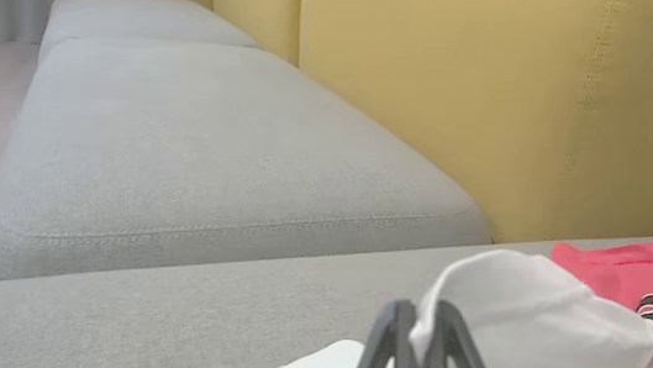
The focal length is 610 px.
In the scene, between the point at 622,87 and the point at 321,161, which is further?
the point at 321,161

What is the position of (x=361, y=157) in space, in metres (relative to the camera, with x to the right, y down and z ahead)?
(0.046, -0.033, 0.785)

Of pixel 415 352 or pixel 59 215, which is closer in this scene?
pixel 415 352

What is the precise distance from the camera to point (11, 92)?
2450 millimetres

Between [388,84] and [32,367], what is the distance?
87.0 cm

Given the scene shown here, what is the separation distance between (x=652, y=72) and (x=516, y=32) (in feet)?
0.568

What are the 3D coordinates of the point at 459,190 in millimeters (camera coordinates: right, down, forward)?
(174, 8, 776)

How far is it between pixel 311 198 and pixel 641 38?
40.1 cm

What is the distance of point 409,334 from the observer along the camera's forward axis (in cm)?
9.3

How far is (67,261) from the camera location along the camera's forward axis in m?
0.579

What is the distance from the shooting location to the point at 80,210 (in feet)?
2.007

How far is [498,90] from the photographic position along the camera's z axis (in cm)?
78.9

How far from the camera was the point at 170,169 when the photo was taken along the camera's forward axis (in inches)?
27.08

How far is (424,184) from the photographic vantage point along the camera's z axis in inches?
29.52

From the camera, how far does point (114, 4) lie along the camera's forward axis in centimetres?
217.6

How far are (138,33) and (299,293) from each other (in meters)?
1.354

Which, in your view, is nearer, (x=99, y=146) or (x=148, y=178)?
(x=148, y=178)

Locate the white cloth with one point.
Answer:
[547,353]
